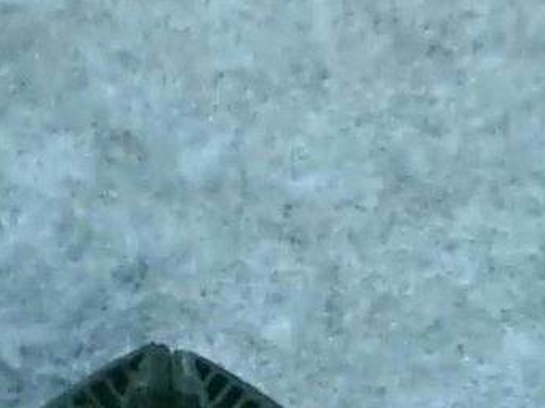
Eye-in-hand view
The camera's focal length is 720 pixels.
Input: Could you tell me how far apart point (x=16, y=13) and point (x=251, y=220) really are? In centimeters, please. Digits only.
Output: 6.5
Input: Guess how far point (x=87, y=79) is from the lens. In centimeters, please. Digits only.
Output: 14.6
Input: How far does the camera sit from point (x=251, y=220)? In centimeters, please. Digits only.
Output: 14.2
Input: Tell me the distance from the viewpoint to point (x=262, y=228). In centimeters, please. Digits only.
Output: 14.2
